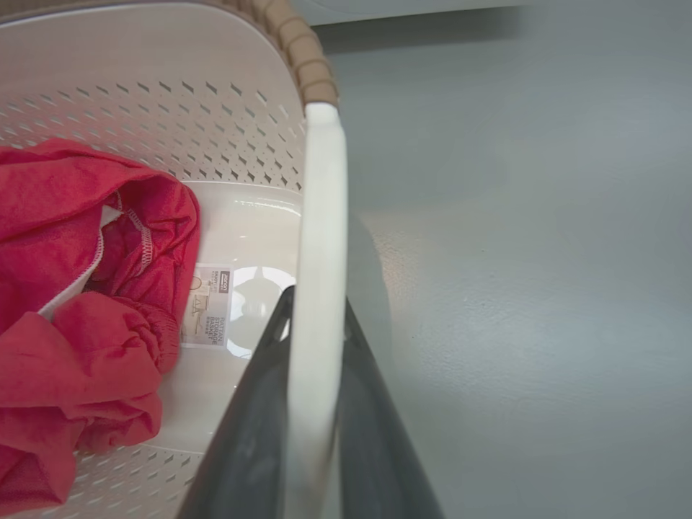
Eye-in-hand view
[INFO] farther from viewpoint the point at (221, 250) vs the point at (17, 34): The point at (221, 250).
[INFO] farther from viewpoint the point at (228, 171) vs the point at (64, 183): The point at (228, 171).
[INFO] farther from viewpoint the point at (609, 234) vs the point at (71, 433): The point at (609, 234).
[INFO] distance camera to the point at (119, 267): 227 mm.
